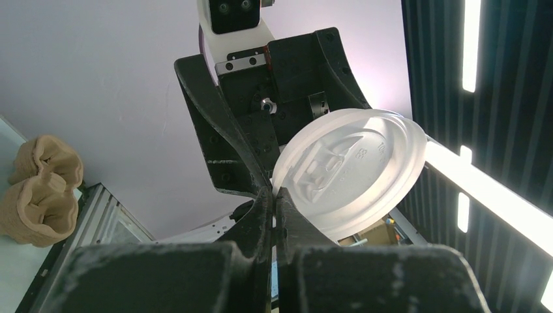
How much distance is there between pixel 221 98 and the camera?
0.193 metres

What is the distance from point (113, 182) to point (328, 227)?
76.3cm

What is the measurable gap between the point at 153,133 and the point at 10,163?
0.917 ft

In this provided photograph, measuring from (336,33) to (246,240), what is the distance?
0.660 ft

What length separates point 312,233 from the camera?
8.3 cm

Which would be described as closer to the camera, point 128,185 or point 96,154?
point 96,154

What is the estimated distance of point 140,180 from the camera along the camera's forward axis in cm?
78.4

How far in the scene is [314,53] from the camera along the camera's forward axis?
231 mm

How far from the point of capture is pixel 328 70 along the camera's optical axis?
219 mm

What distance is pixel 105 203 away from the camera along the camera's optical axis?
745mm

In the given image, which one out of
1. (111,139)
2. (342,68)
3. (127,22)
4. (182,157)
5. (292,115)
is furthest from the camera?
(182,157)

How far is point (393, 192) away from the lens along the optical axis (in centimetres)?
17.9

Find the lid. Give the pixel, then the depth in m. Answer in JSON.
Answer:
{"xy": [349, 171], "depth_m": 0.169}

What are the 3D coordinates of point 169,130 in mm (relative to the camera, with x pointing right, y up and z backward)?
(-282, 72, -729)

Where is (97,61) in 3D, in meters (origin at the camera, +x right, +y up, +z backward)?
(-0.395, 0.210, -0.608)

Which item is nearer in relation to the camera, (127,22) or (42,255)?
(42,255)

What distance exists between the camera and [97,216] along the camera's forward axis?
69.0 centimetres

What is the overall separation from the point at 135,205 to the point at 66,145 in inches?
11.57
